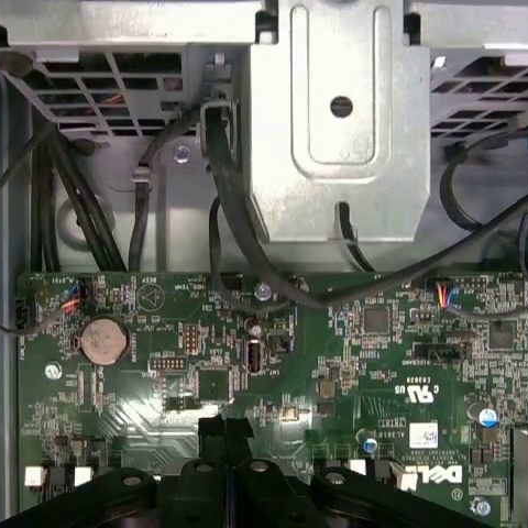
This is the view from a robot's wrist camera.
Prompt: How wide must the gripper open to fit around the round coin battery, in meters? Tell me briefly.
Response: About 0.022 m across.

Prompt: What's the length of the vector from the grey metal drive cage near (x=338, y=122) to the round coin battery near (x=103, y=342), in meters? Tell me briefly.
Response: Just about 0.131 m.

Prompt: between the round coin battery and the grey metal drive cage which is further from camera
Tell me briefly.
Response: The round coin battery is deeper.

